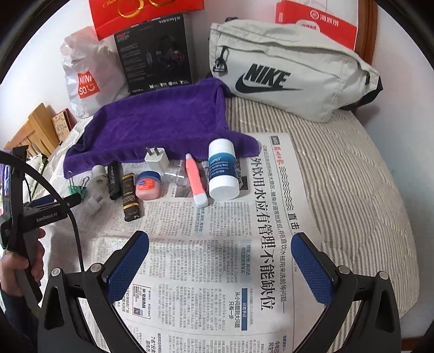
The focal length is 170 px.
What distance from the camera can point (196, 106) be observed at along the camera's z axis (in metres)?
0.33

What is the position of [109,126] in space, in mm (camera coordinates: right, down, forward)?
(-279, -145, 331)

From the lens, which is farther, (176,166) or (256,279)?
(176,166)

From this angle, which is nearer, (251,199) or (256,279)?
(256,279)

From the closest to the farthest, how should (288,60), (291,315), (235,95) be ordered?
(291,315) < (288,60) < (235,95)

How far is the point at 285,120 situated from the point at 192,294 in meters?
0.33

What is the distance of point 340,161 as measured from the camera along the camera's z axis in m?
0.24

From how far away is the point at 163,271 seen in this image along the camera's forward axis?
157mm

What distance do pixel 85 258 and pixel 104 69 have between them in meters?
0.48

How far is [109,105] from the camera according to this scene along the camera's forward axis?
0.35 metres

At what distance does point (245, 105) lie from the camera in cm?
34.1

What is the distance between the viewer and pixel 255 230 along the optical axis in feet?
0.60

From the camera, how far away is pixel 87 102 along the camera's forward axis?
35.0cm

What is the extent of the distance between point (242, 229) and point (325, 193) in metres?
0.13

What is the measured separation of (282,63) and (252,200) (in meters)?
0.27

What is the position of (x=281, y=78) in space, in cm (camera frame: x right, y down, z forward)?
(12.1, -20.8, 26.3)

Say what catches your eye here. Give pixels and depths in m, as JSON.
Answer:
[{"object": "bottle", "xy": [223, 169], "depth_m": 0.195}, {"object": "grey Nike bag", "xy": [287, 72], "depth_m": 0.251}]

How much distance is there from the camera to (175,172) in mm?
241
